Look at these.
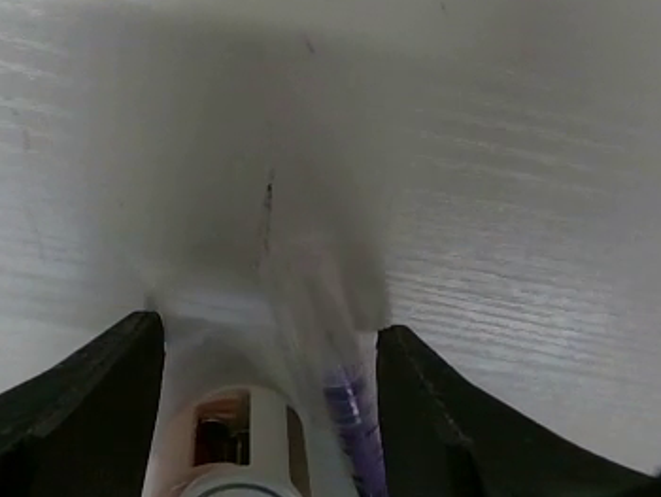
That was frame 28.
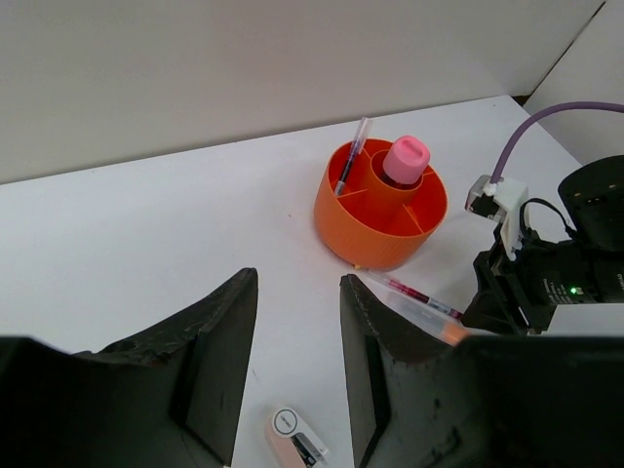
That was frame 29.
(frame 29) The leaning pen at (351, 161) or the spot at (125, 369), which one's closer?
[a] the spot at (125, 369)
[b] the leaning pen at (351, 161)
a
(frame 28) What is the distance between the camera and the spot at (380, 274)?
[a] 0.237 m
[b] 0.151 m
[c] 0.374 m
b
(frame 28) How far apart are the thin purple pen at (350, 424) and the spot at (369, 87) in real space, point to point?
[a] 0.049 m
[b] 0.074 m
b
